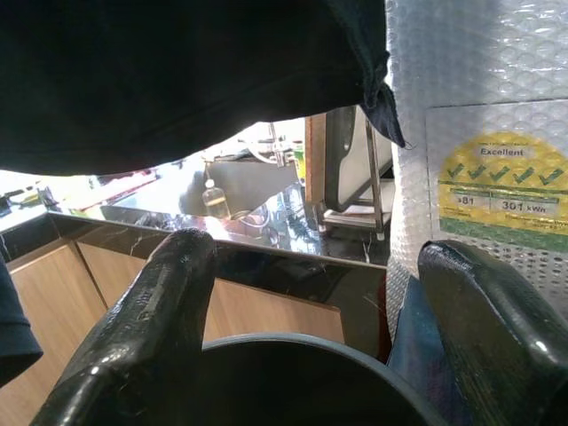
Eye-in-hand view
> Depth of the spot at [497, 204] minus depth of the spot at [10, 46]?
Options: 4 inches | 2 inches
4 inches
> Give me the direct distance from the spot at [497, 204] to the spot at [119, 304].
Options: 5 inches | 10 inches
10 inches
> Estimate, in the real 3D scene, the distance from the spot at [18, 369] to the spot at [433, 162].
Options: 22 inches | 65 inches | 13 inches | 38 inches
13 inches
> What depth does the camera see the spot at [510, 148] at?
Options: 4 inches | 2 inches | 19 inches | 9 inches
9 inches
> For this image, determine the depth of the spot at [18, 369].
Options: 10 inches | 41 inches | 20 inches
10 inches
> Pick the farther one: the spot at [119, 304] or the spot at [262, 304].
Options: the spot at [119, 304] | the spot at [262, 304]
the spot at [262, 304]
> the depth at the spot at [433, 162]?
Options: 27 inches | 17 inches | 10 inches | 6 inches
10 inches
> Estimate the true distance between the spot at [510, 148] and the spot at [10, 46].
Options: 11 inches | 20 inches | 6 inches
11 inches
